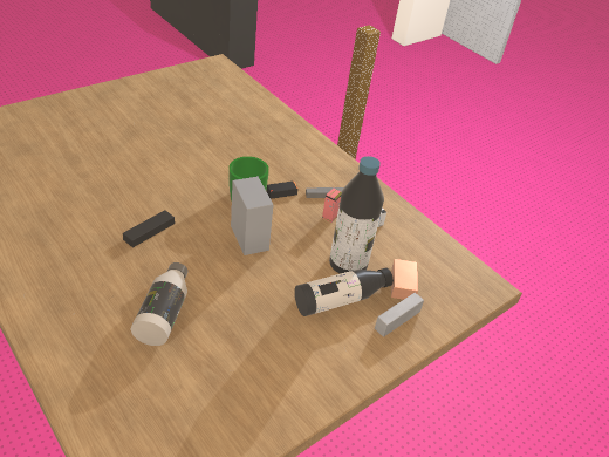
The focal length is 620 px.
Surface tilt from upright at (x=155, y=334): 0 deg
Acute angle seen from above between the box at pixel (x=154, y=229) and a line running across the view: 49 deg
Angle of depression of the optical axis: 42 deg
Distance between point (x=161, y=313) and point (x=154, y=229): 213 mm
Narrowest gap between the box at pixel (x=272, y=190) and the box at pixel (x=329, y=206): 71 mm
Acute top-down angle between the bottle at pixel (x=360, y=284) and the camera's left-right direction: 24 deg
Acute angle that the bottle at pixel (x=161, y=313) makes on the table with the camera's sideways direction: 80 deg
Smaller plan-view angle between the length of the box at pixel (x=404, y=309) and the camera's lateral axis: 40 deg
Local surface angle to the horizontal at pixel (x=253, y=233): 90 deg
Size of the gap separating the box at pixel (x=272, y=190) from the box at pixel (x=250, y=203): 70 mm
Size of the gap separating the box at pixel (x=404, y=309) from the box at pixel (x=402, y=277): 7 mm
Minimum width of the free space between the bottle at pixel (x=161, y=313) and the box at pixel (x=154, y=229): 94 mm
